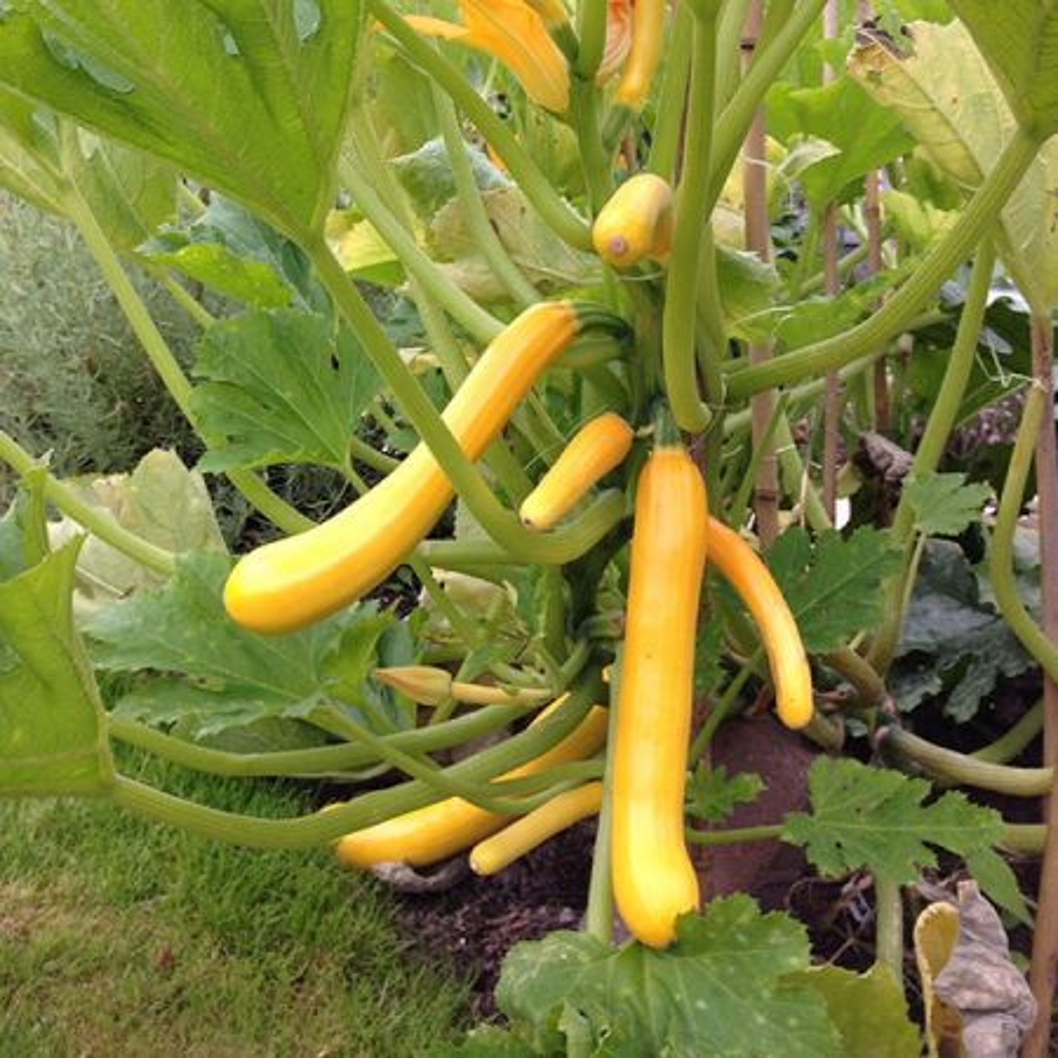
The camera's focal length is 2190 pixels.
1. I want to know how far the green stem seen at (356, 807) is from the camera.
46.5 in
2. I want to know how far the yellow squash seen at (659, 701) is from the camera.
42.7 in
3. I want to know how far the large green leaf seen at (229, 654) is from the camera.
46.7 in
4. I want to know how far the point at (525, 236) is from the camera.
52.2 in
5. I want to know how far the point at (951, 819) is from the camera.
46.2 in
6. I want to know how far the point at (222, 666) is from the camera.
46.6 in
